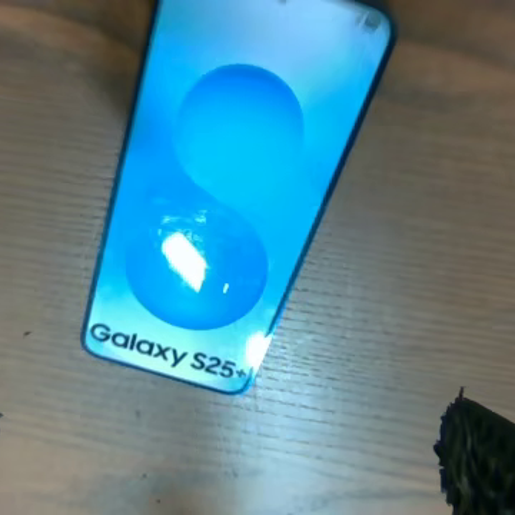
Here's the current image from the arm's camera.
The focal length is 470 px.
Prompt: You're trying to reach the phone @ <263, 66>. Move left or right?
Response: right

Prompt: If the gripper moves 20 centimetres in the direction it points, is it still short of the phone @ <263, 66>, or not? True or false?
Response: false

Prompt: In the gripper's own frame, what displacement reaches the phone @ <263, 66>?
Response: 1.5 centimetres to the right, then 6.2 centimetres up, then 9.2 centimetres forward

